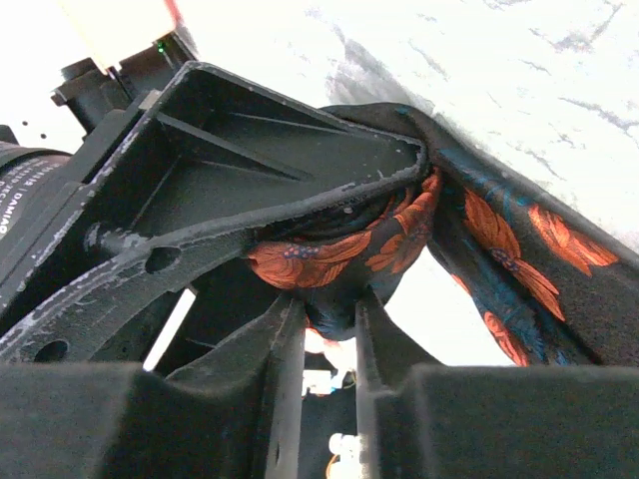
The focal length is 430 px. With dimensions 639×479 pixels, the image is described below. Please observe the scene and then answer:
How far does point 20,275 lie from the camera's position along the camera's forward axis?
10.6 centimetres

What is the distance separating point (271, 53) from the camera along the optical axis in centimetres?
22.5

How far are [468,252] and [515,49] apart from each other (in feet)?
0.203

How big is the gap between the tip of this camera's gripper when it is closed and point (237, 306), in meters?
0.041

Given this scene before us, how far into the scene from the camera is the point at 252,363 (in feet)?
0.261

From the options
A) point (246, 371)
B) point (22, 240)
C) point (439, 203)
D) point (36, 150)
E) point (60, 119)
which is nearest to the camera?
point (246, 371)

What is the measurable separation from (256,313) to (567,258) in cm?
10.9

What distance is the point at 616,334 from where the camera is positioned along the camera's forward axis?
0.300ft

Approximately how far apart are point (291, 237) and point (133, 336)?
69 millimetres

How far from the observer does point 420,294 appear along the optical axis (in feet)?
0.741

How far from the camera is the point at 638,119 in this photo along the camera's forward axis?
0.068 metres

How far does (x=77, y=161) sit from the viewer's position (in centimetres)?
13.3

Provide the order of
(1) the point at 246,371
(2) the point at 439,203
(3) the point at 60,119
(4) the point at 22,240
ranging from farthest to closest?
1. (3) the point at 60,119
2. (2) the point at 439,203
3. (4) the point at 22,240
4. (1) the point at 246,371

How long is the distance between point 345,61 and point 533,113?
0.083 m

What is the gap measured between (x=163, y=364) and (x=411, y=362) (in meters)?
0.113

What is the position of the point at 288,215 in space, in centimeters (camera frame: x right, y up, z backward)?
(-0.8, 0.7, -11.8)

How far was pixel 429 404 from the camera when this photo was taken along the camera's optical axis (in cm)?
3.1

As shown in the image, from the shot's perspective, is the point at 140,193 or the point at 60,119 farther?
the point at 60,119

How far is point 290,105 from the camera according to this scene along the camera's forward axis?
13.6cm

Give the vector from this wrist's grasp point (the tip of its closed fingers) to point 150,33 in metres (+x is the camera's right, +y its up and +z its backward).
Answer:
(-0.160, 0.208, -0.258)

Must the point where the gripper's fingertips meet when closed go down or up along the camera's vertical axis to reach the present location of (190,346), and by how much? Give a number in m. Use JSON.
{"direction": "down", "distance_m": 0.022}

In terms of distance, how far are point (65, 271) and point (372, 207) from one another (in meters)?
0.082

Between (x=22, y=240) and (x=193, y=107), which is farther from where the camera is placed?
(x=193, y=107)

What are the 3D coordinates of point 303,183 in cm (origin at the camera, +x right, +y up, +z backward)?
(-0.5, 1.6, -12.6)

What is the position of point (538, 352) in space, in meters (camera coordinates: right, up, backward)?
(0.060, -0.031, -0.114)

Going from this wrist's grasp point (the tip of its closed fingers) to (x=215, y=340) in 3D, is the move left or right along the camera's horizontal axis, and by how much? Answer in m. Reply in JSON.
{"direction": "left", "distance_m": 0.043}

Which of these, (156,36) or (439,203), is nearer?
(439,203)
